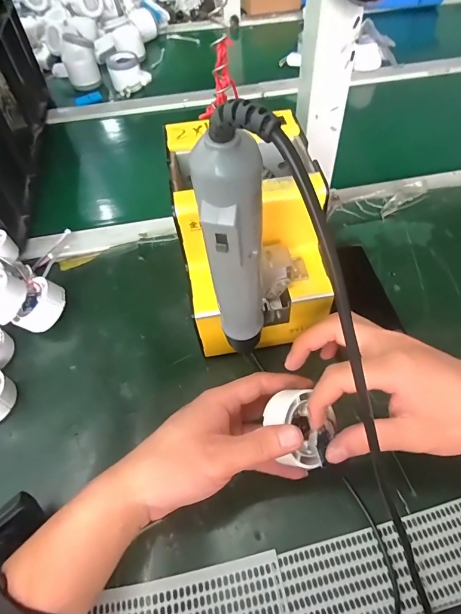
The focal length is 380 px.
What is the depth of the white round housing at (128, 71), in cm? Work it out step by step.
Edges: (112, 53), (139, 90)
Real size ≈ 8.7 cm
Apparent size = √((139 - 112)² + (90 - 53)²) = 46 px
Distance from the camera = focal length · real size / apparent size = 380 · 8.7 / 46 = 71.9 cm
